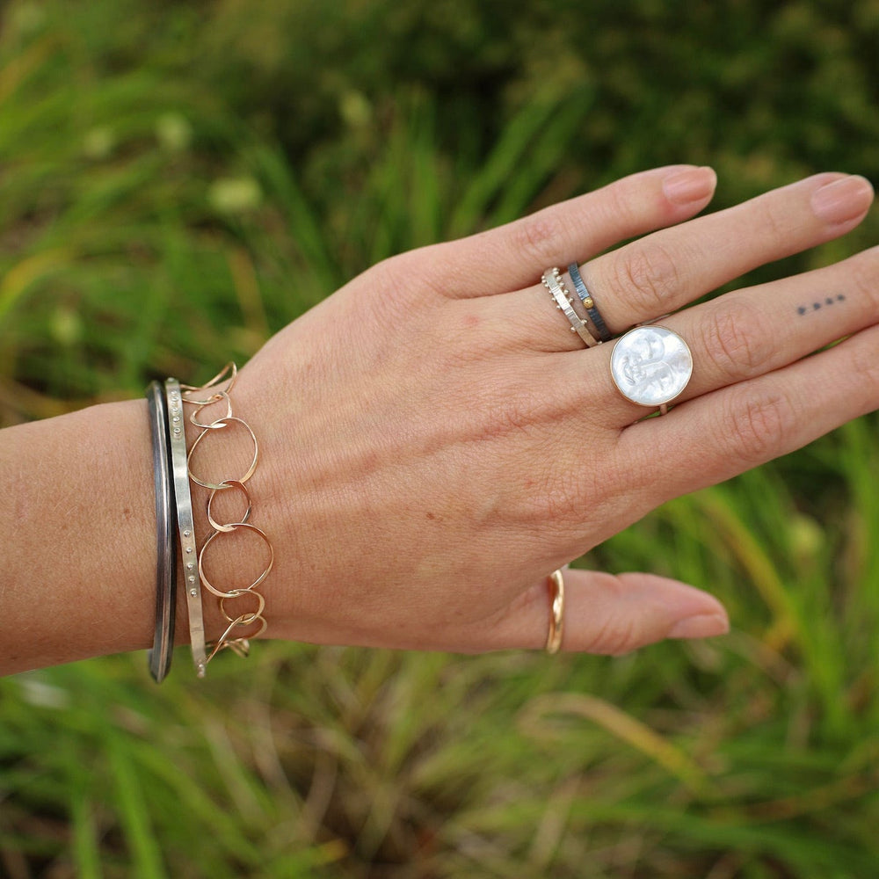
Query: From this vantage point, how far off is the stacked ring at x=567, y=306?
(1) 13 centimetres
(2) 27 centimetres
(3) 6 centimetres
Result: (2)
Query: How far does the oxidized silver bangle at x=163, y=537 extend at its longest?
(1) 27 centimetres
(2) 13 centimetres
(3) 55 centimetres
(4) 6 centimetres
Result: (4)
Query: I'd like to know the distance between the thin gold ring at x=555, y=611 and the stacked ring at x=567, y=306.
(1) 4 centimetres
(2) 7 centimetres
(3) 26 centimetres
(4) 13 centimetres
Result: (2)
